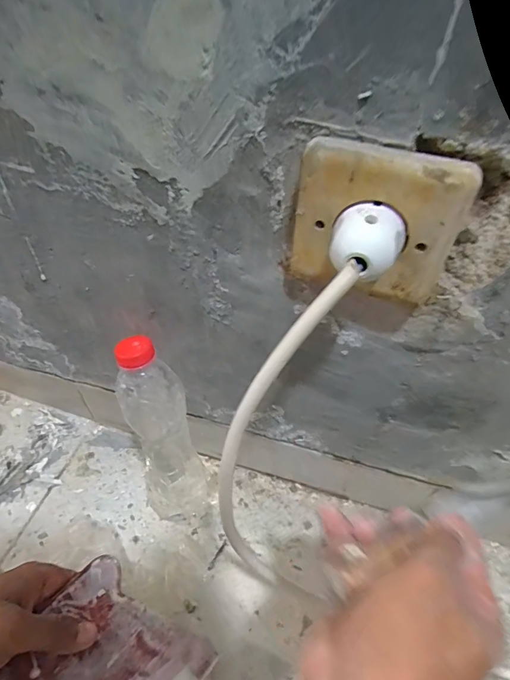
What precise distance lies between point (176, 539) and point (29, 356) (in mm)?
256

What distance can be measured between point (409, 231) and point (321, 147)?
59 millimetres

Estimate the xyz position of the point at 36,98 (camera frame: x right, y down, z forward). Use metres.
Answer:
(-0.119, -0.132, 0.222)

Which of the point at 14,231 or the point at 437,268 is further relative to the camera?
the point at 14,231

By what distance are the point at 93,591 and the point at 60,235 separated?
274 millimetres

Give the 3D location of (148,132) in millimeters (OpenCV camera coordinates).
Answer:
(-57, -112, 220)

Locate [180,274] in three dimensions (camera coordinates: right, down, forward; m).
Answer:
(-0.052, -0.046, 0.288)

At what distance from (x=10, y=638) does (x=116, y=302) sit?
0.238 m

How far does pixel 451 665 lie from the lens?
168 mm

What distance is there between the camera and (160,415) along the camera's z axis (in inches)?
13.73

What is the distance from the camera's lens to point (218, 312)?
30.1cm

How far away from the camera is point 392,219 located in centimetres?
19.4

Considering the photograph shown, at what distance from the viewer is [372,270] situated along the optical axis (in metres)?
0.195

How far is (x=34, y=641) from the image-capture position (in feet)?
0.888

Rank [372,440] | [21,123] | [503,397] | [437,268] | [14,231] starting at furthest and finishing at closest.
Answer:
[372,440] → [14,231] → [503,397] → [21,123] → [437,268]

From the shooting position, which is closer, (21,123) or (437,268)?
(437,268)

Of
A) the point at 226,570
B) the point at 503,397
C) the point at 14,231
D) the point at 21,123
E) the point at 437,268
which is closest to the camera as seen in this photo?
the point at 437,268

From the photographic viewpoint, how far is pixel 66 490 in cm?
47.1

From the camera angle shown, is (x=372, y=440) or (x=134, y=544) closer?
(x=372, y=440)

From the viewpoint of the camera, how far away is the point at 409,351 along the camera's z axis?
0.887ft

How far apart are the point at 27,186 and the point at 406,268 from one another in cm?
24.9

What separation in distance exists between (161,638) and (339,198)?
1.127 feet

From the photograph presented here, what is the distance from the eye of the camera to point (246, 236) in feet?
0.814
